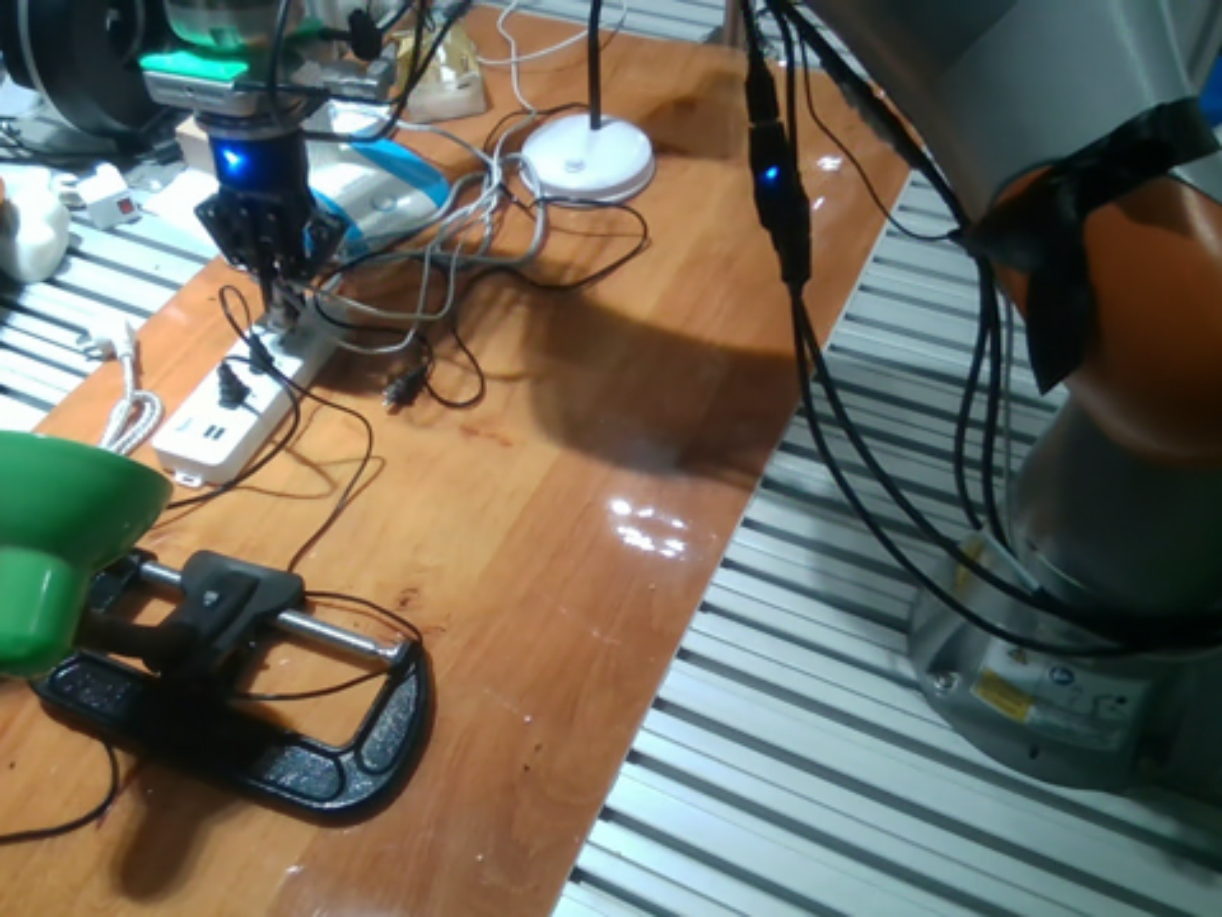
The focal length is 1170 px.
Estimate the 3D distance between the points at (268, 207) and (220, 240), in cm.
6.9
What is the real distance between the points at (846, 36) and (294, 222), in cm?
52.7
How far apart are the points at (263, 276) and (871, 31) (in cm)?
61.3
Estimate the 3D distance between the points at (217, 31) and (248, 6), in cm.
3.0
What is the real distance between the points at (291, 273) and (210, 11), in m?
0.231
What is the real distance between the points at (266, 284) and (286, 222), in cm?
7.8
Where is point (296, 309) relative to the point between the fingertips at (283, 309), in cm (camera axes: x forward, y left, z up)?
-1.5, -1.5, -0.2
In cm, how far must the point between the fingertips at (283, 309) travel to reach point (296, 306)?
2.2
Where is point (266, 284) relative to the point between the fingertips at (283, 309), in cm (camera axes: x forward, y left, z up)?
-1.4, 1.2, 2.0
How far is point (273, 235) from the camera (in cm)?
96.9
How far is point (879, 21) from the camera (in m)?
0.551
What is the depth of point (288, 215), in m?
0.958
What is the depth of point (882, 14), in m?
0.547
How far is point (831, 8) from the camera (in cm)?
56.7
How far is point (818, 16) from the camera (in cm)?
58.5
